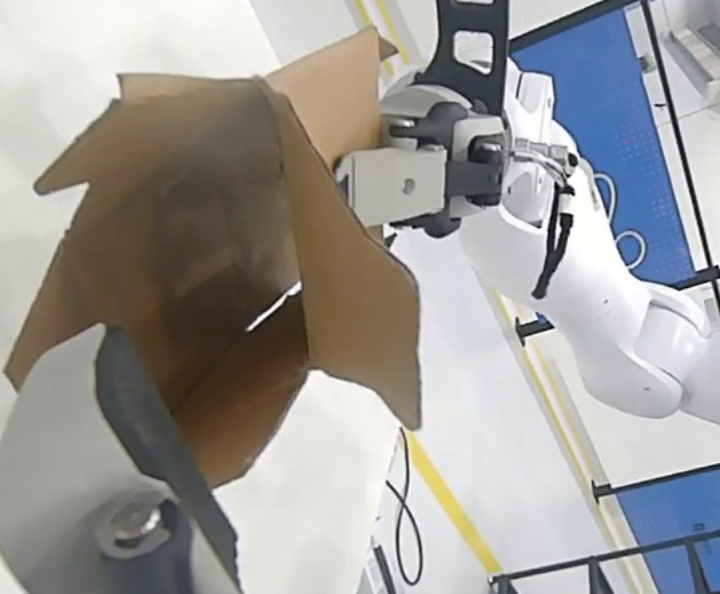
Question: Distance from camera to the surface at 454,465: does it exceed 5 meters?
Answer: Nope.

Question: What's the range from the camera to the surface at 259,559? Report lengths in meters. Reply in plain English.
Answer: Somewhere near 0.43 meters.

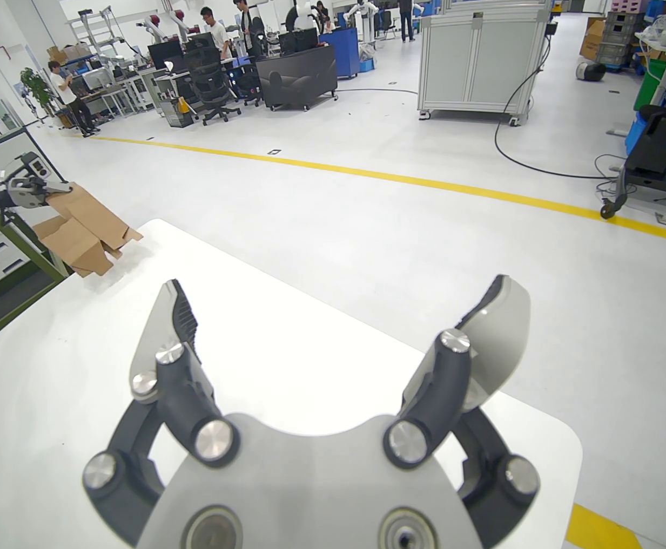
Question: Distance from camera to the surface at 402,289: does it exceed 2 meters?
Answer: Nope.

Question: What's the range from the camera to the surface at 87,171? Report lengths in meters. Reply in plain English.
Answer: Somewhere near 2.67 meters.

